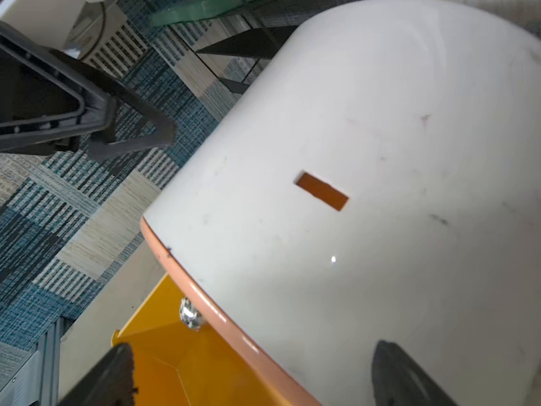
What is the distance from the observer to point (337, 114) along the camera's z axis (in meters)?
0.155

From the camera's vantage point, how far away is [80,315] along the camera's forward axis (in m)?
0.707

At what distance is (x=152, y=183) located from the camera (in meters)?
0.762

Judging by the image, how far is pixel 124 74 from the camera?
64.9cm

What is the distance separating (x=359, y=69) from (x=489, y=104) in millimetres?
59

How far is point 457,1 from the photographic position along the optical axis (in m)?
0.325

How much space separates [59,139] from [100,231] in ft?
2.017

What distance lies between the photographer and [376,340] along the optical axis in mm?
113

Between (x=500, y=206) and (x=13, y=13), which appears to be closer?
(x=500, y=206)

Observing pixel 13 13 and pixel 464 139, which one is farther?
pixel 13 13

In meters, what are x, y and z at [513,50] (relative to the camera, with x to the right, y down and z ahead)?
(0.113, -0.067, 0.151)

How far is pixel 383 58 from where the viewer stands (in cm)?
16.0

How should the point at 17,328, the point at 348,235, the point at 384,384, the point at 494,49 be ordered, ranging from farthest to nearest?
the point at 17,328, the point at 494,49, the point at 348,235, the point at 384,384

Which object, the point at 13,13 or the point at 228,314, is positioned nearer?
the point at 228,314

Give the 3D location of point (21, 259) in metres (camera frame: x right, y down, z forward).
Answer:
(-0.541, 0.112, 0.673)

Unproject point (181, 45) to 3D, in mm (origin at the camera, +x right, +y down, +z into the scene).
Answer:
(-200, -330, 687)

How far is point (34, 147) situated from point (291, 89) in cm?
15.9

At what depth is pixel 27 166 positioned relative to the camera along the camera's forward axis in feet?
2.032

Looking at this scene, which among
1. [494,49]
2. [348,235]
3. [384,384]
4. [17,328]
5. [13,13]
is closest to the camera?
[384,384]

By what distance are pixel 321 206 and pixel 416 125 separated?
5.6cm

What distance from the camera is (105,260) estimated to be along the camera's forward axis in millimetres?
768

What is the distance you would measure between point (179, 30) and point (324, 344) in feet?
2.362

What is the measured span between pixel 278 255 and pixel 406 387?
0.060 metres
